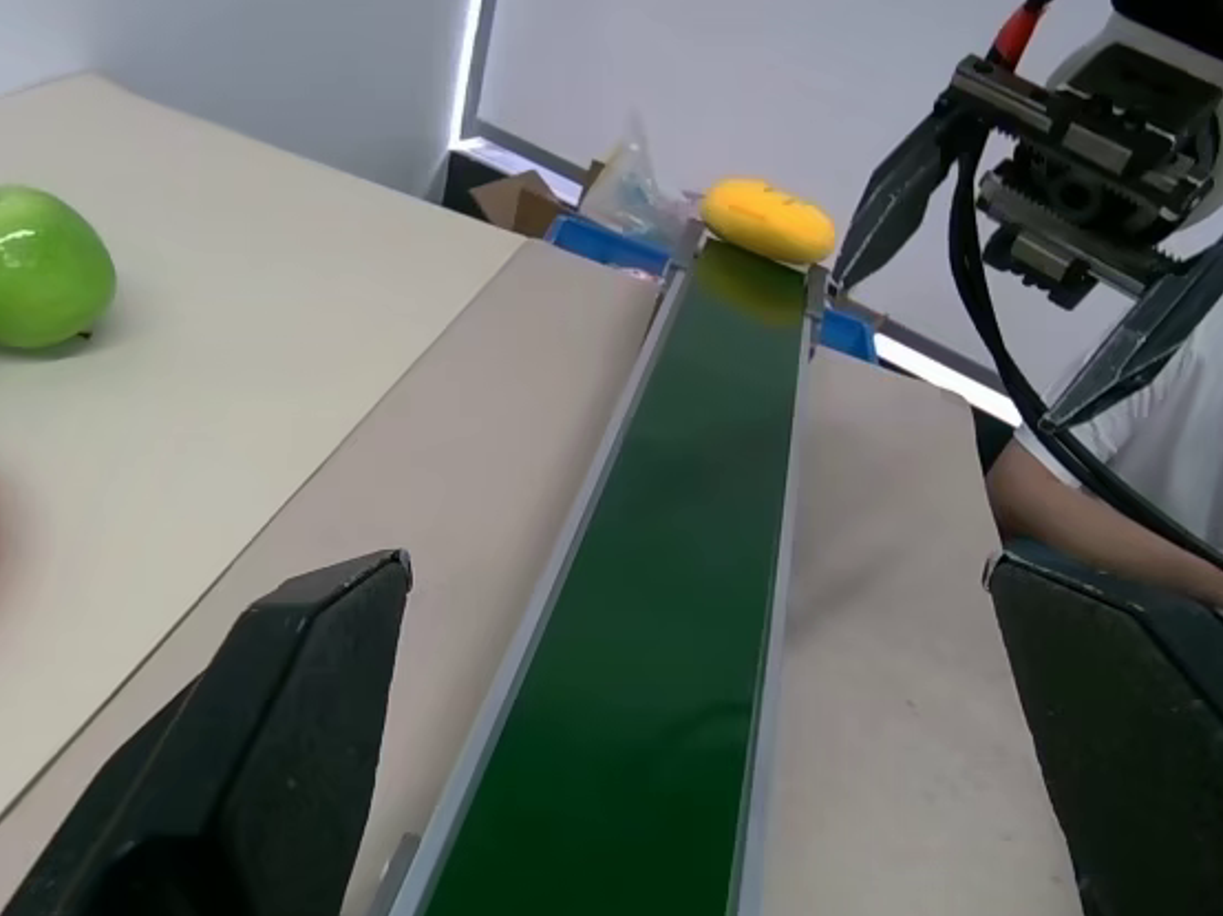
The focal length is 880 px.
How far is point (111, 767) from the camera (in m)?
0.06
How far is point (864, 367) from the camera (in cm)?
67.5
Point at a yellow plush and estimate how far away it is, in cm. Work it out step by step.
Location: (747, 212)
Edge pixels: (754, 251), (782, 193)
Size in pixels = sqrt((782 - 754)^2 + (251 - 193)^2) = 64 px
Real size: about 4.7 cm
Distance from the camera = focal length * real size / size in pixels = 880 * 4.7 / 64 = 64.6 cm
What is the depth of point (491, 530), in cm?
42.3
